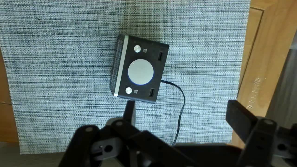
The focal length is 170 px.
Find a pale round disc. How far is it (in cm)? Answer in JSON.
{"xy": [140, 71], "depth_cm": 26.2}
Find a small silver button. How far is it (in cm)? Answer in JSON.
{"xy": [137, 48], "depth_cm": 25.6}
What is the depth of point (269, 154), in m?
0.078
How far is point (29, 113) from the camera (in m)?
0.331
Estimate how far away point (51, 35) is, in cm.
30.0
